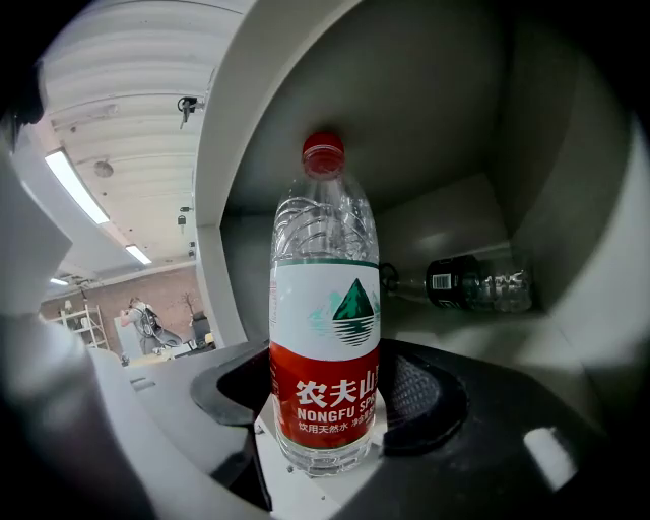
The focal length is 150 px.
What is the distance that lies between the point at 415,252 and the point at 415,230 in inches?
2.08

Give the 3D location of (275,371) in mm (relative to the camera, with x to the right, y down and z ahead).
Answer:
(-28, 61, 72)

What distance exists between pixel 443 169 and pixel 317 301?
0.937 feet

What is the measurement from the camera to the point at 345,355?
0.07m

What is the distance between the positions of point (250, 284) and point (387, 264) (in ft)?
1.11

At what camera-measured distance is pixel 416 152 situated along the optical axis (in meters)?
0.15

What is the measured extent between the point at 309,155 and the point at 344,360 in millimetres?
134

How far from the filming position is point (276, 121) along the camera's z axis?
0.08 m

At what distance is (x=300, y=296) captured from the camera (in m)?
0.07

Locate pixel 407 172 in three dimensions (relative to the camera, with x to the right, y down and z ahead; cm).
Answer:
(12.0, -13.2, 19.1)

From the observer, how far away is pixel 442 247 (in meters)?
0.29

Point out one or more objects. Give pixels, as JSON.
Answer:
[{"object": "dark-labelled bottle", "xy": [478, 283]}]

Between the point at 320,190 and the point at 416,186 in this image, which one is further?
the point at 416,186

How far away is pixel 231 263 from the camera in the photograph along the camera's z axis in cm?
17.5

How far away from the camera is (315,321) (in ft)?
0.22

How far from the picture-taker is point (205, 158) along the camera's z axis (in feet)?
0.22

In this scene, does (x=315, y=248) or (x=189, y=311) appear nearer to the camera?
(x=315, y=248)

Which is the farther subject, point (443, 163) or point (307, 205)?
point (443, 163)
